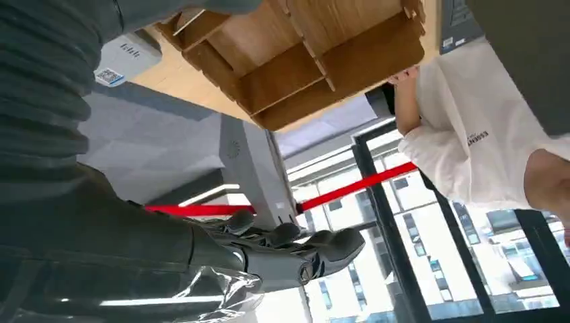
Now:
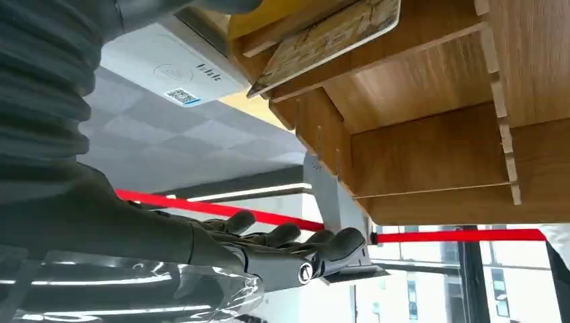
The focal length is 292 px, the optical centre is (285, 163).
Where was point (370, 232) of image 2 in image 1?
[295, 203]
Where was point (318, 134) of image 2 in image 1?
[217, 75]
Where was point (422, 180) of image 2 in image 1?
[284, 90]
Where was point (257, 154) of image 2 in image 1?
[172, 167]
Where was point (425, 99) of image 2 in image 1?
[274, 43]
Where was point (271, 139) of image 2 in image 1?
[184, 148]
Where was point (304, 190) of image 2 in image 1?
[227, 191]
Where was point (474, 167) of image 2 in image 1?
[307, 74]
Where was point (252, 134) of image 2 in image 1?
[162, 146]
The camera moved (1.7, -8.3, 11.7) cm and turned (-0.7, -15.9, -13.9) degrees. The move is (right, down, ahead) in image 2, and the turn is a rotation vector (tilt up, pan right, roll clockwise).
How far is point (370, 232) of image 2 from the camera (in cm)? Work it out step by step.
In image 1: (295, 203)
Lens distortion: small
With the camera's turn undone = (295, 203) rotated by (0.7, 15.9, 13.9) degrees = (368, 212)
Parallax in y = 212 - 232 = -20 px
Pixels from centre = 212 - 163 = 49 px
Depth = (focal length * move down - pixels from centre * move ahead) / parallax = (292 * (-8.3) - 49 * 11.7) / (-20) = (-2423.6 - 573.3) / (-20) = -2996.9 / (-20) = 149.8 cm
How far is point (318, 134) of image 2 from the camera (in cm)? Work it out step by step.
In image 1: (217, 75)
Lens distortion: small
With the camera's turn undone = (217, 75) rotated by (0.7, 15.9, 13.9) degrees = (322, 69)
Parallax in y = 69 - 134 = -65 px
Pixels from centre = 69 - 163 = -94 px
Depth = (focal length * move down - pixels from centre * move ahead) / parallax = (292 * (-8.3) - (-94) * 11.7) / (-65) = (-2423.6 - (-1099.8)) / (-65) = -1323.8 / (-65) = 20.4 cm
